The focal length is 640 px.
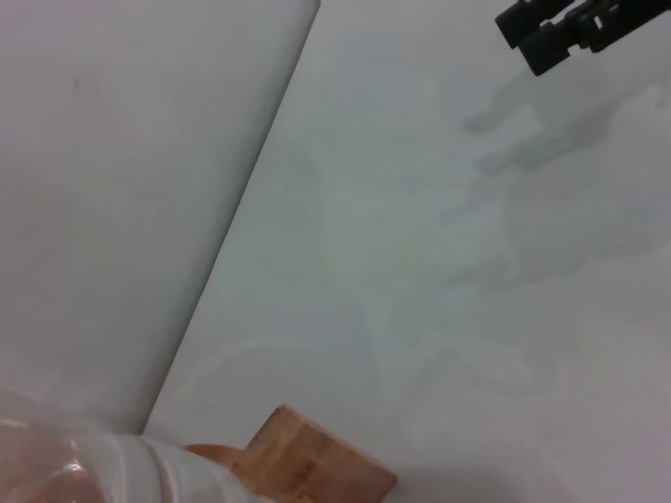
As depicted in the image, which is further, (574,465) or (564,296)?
(564,296)

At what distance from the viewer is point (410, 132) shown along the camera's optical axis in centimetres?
45.4

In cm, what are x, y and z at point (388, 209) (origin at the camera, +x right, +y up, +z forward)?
(4.1, 3.1, 43.2)

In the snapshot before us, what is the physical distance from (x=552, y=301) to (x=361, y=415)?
12.8 centimetres

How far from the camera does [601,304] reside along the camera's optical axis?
352 millimetres

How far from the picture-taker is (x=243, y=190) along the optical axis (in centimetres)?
49.7

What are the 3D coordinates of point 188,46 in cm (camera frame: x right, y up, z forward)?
(-9.3, 13.9, 42.9)

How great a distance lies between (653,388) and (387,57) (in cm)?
30.2

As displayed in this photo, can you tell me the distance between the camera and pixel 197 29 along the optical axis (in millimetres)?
435

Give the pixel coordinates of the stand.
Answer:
(310,466)

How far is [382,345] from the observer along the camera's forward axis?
39.1cm

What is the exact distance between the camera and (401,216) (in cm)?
42.6

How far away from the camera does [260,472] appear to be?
238 millimetres

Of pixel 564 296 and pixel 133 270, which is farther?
pixel 133 270

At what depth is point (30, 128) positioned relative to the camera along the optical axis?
1.111 ft

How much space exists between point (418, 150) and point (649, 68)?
15.0 centimetres

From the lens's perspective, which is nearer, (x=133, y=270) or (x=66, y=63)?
(x=66, y=63)

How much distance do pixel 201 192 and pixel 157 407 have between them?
0.498 feet
